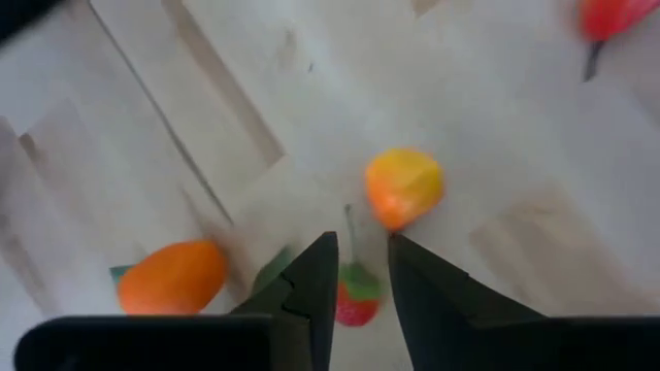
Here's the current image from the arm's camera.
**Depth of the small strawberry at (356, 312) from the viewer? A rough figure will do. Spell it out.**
fourteen centimetres

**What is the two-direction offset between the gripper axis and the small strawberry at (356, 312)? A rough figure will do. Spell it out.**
left zero centimetres, down four centimetres

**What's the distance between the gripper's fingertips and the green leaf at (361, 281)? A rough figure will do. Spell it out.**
five centimetres

